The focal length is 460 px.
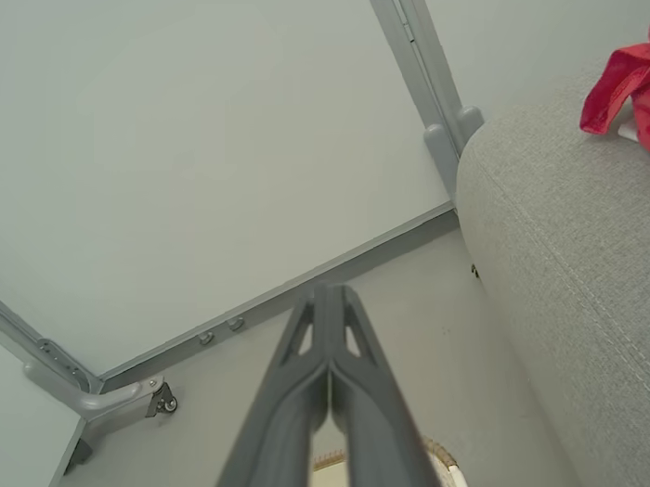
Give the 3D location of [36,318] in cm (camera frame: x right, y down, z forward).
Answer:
(-64.5, 16.9, 98.3)

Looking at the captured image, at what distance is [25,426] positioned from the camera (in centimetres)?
83.4

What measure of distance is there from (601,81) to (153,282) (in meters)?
0.88

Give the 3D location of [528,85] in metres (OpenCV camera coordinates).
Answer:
(0.354, -0.274, 0.804)

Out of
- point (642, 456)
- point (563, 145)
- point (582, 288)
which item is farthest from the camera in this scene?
point (563, 145)

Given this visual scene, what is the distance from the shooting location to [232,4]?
720mm

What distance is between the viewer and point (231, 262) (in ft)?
3.13

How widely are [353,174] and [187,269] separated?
400mm

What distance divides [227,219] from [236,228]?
0.03m

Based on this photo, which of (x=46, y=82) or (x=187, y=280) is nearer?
(x=46, y=82)

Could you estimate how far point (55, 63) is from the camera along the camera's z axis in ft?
2.42

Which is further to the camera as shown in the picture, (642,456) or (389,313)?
(389,313)

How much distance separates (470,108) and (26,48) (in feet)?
2.46

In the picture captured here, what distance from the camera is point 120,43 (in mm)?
732

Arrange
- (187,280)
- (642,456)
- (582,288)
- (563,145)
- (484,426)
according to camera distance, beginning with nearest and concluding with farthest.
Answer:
1. (642,456)
2. (582,288)
3. (563,145)
4. (484,426)
5. (187,280)

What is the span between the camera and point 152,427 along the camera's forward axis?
0.95m

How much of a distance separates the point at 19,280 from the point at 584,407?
1040mm

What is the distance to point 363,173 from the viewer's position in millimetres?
873

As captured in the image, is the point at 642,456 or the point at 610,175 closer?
the point at 642,456

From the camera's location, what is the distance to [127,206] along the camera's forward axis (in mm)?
871

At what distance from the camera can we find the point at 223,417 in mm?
866

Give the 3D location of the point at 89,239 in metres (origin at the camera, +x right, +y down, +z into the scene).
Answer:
(-0.474, -0.007, 0.898)

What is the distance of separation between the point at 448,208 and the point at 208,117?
1.611 feet
